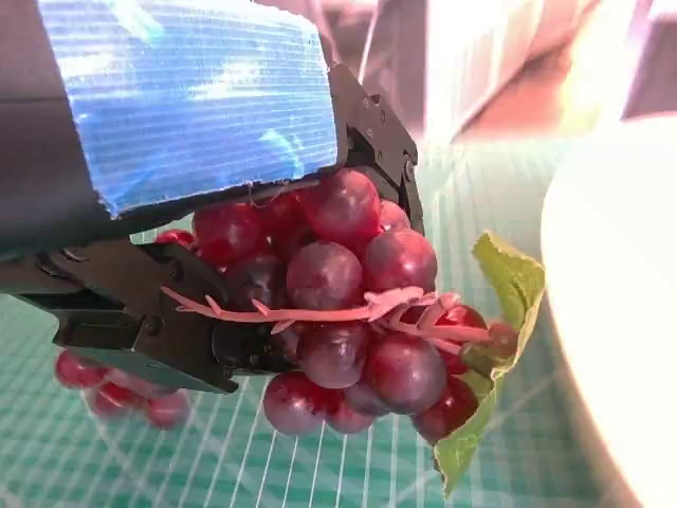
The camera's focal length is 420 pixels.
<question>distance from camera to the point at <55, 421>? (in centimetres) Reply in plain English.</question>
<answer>In this image, the depth of the point at <55, 421> is roughly 19.0 cm.</answer>
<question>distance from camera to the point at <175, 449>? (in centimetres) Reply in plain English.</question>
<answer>In this image, the depth of the point at <175, 449> is roughly 17.3 cm.</answer>
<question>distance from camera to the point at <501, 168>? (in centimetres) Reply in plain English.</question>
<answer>In this image, the depth of the point at <501, 168> is roughly 30.6 cm.</answer>
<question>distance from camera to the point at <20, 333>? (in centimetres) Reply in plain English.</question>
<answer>In this image, the depth of the point at <20, 333> is roughly 23.5 cm.</answer>
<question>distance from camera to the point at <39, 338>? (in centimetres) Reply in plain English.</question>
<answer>In this image, the depth of the point at <39, 338> is roughly 23.1 cm.</answer>
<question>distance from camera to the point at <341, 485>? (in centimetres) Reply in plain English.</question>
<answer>In this image, the depth of the point at <341, 485> is roughly 15.4 cm.</answer>
